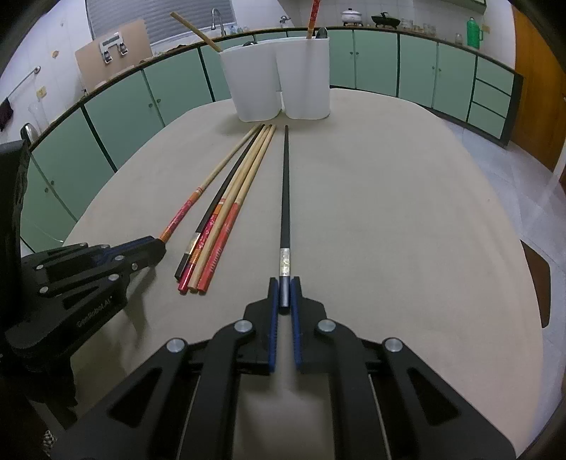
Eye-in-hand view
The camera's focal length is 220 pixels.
> 20 inches: is pixel (387, 98) farther than that from the camera?
nope
> For this photo, is pixel (134, 252) or pixel (288, 381) closer to the camera?
pixel (288, 381)
> Which one is farther, camera-wise: pixel (405, 308) or pixel (165, 153)?
pixel (165, 153)
> what's the real distance pixel (134, 252) to pixel (165, 153)
approx. 8.8 inches
> Give an estimate of the distance between pixel (405, 308) and pixel (288, 381).
approx. 3.1 inches
> What's the camera depth reading for pixel (414, 323)?
approx. 3.9 inches
> Depth to pixel (334, 308), please.
approx. 4.6 inches
